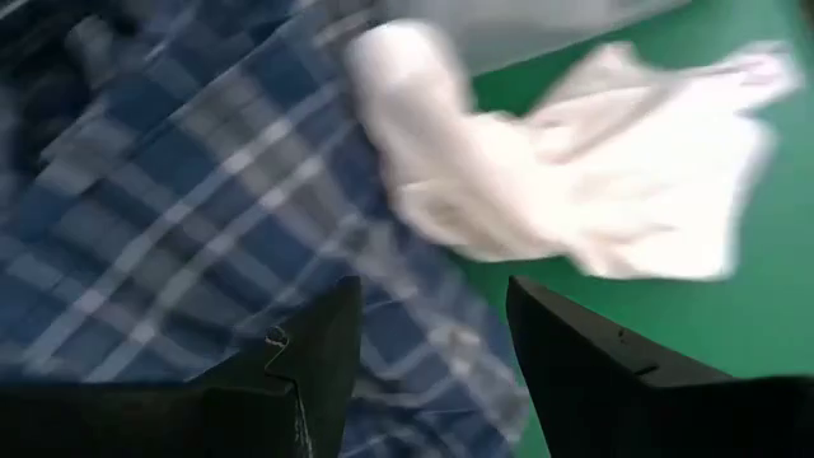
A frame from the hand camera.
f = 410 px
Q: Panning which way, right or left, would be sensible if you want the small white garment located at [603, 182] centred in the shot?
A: right
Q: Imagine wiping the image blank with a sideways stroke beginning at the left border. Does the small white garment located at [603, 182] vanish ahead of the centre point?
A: no
